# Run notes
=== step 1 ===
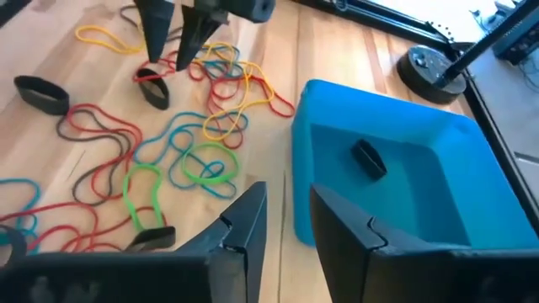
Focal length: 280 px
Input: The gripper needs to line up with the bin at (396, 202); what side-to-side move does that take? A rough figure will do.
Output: Right 15 cm.
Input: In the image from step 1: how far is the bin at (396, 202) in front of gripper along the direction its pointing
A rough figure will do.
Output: 20 cm.
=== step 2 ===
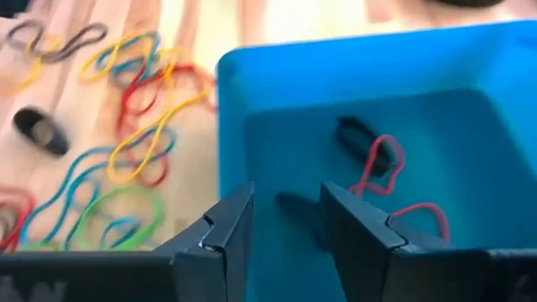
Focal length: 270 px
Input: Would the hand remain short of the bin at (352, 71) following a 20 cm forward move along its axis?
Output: No.
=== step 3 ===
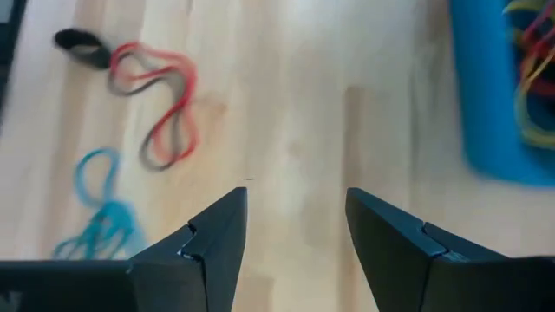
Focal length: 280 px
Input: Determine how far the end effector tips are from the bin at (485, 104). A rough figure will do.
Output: 12 cm.
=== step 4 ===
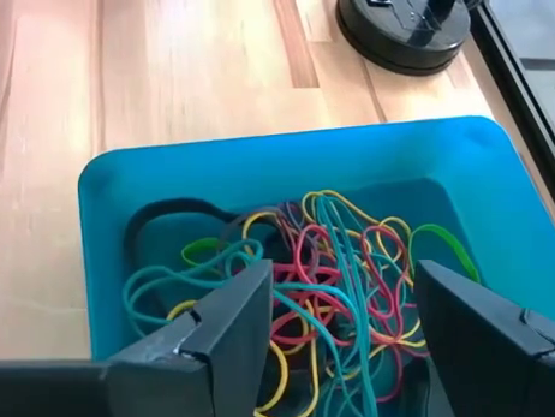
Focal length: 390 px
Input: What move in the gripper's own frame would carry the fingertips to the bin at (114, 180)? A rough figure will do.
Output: Left 11 cm, up 0 cm, forward 10 cm.
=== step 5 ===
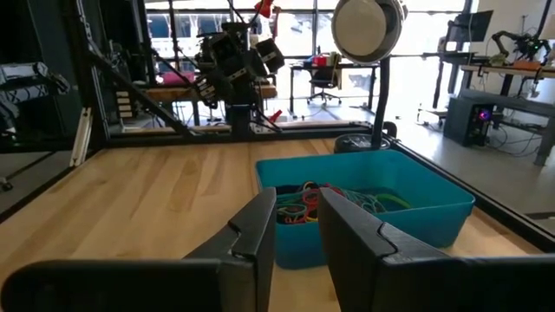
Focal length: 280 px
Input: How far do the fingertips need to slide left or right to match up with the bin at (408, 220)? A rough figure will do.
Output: Right 14 cm.
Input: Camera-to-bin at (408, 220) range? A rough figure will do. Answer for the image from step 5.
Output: 31 cm.
